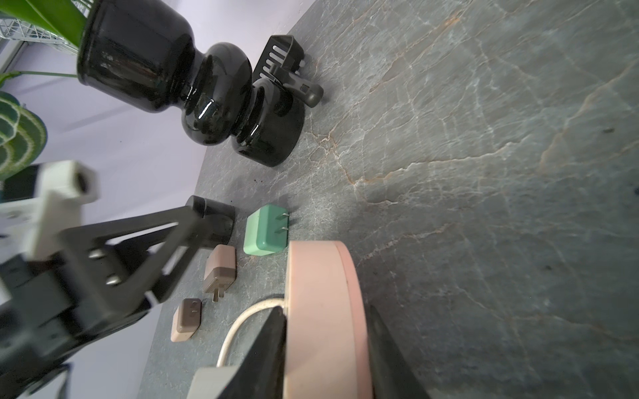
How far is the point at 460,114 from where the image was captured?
0.132 m

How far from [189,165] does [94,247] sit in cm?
51.5

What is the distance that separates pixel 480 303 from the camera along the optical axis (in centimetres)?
10.2

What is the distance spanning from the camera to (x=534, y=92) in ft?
0.357

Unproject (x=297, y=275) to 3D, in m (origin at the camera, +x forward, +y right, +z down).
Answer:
(0.090, -0.010, 0.031)

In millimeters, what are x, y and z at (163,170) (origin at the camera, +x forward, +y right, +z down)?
(580, -408, -57)

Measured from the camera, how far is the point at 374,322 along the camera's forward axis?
8.4cm

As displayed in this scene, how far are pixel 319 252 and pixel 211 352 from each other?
0.902ft

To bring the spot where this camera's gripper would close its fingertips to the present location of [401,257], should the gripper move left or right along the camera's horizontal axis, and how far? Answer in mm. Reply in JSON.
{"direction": "right", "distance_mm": 48}

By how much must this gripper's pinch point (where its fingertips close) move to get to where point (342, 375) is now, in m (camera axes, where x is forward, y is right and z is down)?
(-0.024, 0.006, 0.003)

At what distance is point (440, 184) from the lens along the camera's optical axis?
130mm

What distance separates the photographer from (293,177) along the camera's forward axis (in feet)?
0.819

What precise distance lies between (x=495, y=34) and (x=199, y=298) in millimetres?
448

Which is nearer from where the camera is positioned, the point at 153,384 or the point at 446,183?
the point at 446,183

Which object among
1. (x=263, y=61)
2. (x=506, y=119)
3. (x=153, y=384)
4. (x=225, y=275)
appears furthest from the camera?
(x=153, y=384)

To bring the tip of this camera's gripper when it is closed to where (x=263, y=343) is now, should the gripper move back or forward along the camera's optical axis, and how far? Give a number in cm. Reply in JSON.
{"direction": "back", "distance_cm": 2.4}

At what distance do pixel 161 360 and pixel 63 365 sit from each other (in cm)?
36.0

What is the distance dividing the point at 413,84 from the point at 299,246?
0.452 feet

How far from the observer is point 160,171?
0.576 metres

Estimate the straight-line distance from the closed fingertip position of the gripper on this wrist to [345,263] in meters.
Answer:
0.025

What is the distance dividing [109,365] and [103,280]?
20.40 inches

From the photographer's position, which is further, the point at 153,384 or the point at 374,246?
the point at 153,384

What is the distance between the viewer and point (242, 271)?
27.7 cm

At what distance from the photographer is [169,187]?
1.910ft

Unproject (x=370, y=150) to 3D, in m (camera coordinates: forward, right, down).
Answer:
(0.177, 0.039, -0.032)

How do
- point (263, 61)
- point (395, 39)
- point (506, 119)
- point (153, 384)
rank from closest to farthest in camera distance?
point (506, 119)
point (395, 39)
point (263, 61)
point (153, 384)

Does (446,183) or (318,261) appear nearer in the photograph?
(318,261)
